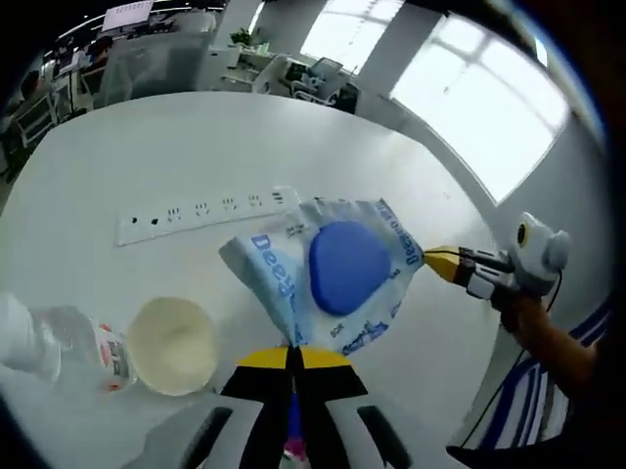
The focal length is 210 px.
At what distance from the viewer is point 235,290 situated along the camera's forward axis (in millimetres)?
230

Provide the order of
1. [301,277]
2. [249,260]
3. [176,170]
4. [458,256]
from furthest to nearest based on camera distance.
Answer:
[176,170] > [458,256] > [301,277] > [249,260]

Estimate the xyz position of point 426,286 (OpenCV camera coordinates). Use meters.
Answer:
(0.226, 0.073, 0.335)

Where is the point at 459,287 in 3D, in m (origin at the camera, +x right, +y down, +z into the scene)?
(0.352, 0.092, 0.374)

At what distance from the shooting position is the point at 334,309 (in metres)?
0.14

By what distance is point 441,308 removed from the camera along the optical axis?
32.3cm

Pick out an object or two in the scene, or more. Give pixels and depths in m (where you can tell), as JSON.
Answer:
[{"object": "clear plastic bottle", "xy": [58, 341]}, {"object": "white power strip", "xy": [204, 209], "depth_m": 0.268}, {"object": "white table", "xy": [196, 136], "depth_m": 0.343}, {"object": "white bowl", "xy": [173, 345], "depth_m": 0.120}]

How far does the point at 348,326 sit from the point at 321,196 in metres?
0.25

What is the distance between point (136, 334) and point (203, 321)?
58 mm

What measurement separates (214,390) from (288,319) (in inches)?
5.84

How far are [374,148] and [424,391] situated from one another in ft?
2.05

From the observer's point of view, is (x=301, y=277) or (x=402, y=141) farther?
(x=402, y=141)

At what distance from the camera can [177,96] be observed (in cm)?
42.3

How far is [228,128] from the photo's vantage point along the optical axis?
386 mm

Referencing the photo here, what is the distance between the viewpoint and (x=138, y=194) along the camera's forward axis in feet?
0.79

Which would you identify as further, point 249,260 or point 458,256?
point 458,256

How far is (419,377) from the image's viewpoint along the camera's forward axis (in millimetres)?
239

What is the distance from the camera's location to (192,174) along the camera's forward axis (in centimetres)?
29.1
